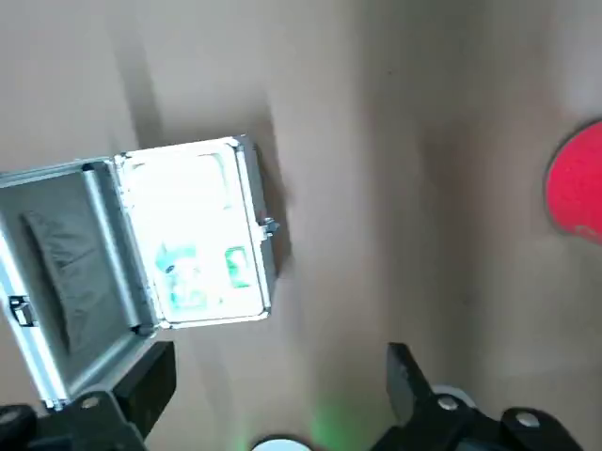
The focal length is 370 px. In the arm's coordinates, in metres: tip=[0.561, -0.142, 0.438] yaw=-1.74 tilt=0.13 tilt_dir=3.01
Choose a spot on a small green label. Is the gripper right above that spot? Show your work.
Small green label: pixel (238, 267)
Spot straight below the gripper: (300, 190)
Gap right in the image ≈ -0.088 m
Gap up in the image ≈ -0.093 m
Image right, in the arm's axes = (cos(yaw), sin(yaw)) = (cos(-1.74), sin(-1.74)) = (-0.168, -0.986)
Image up, in the arm's axes = (-sin(yaw), cos(yaw)) = (0.986, -0.168)
Move = gap right × image right + gap up × image up = -0.088 × (-0.168, -0.986) + (-0.093) × (0.986, -0.168) = (-0.077, 0.102) m
New position = tip + move = (0.561, -0.142) + (-0.077, 0.102) = (0.484, -0.040) m
Distance to move = √((-0.077)² + 0.102²) = 0.128 m
Lined up (within 0.02 m)? 0.128 ≥ 0.02, so no
